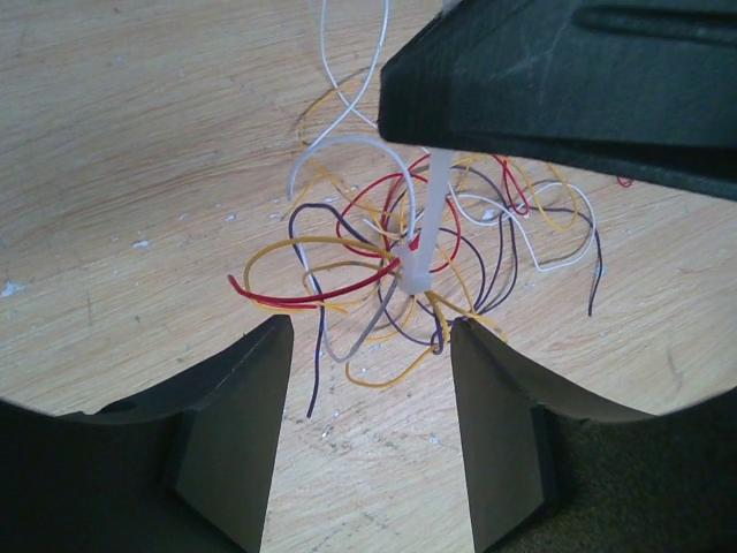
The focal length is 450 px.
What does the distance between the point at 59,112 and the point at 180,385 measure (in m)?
0.23

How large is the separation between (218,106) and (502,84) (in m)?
0.23

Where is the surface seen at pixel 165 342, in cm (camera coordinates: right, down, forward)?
(-11.9, 3.8, 26.2)

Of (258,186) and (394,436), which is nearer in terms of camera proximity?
(258,186)

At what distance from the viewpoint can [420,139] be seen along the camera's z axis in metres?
0.09

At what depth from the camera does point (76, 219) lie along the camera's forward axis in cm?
24.6

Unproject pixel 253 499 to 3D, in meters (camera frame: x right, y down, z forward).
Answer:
(-0.026, 0.050, 0.102)

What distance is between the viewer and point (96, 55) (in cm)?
24.8

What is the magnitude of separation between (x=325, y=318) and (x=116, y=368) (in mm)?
124

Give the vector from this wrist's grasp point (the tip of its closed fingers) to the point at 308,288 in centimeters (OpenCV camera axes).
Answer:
(-3.3, -1.1, 13.9)

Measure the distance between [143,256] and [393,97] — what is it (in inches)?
8.73

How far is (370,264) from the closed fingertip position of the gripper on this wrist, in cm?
15.4

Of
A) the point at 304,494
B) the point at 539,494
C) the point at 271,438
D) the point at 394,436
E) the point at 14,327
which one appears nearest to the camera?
the point at 539,494

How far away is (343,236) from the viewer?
296mm

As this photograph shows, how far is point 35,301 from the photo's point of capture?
0.787 feet

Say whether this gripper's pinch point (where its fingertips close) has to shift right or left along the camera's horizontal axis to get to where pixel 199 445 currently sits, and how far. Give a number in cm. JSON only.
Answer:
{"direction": "left", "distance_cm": 2.1}

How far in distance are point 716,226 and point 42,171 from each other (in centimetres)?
52.8

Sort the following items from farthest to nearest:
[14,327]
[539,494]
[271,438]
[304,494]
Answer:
[304,494], [14,327], [271,438], [539,494]

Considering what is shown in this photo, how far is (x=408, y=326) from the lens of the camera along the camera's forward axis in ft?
1.03

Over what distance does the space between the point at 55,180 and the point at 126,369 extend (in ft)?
0.36

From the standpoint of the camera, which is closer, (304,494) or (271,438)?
(271,438)

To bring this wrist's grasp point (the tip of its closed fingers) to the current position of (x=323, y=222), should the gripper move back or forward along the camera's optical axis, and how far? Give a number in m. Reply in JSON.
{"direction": "forward", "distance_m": 0.142}

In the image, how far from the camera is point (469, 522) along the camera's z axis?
0.33 m

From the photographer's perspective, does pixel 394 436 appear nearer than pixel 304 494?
No

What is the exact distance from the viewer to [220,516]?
0.266ft

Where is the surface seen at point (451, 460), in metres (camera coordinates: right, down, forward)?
(0.060, 0.132, 0.326)

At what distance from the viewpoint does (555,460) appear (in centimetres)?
6.2
